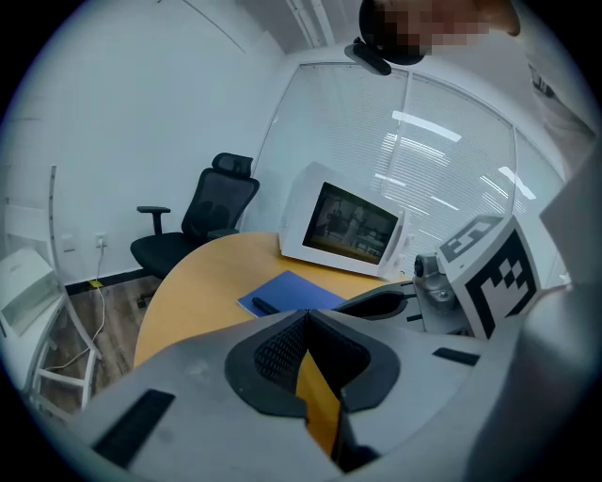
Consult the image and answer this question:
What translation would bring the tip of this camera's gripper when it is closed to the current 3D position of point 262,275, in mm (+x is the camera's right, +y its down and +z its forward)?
(-85, 14, 158)

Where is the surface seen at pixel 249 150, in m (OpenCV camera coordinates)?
(-0.500, -0.866, 1.180)

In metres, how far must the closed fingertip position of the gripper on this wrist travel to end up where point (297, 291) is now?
0.147

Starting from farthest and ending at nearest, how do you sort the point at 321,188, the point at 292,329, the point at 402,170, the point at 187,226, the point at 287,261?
the point at 187,226 → the point at 402,170 → the point at 287,261 → the point at 321,188 → the point at 292,329

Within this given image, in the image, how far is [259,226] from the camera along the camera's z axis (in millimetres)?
1271

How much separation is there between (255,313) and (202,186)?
1212 millimetres

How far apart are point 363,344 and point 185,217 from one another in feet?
4.320

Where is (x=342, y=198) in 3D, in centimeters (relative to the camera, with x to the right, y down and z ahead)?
(10.2, -10.7, 34.2)

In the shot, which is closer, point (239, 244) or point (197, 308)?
point (197, 308)

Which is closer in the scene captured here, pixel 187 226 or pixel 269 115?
pixel 187 226

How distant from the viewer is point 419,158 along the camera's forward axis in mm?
730

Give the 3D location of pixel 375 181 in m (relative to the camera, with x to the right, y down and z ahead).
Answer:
(0.504, -0.409, 0.871)

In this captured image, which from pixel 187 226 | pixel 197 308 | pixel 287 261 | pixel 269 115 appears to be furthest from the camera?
pixel 269 115

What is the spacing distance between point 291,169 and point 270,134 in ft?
1.529

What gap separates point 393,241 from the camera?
406mm

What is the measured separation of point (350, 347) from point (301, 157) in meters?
1.236

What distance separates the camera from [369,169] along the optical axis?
0.880 metres

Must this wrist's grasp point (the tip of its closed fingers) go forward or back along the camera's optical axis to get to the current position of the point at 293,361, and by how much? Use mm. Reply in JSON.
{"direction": "back", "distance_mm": 32}

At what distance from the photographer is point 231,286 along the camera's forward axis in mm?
206

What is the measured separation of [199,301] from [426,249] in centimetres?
115.0

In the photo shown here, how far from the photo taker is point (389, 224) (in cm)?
39.3

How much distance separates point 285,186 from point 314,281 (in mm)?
996

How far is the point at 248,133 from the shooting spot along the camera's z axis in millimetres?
1131

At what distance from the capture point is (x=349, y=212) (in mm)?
358

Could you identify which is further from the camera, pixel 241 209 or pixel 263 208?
pixel 263 208

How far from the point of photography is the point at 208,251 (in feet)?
0.906

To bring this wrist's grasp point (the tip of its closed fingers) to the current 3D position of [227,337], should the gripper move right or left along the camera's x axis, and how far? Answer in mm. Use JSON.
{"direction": "left", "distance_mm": 48}
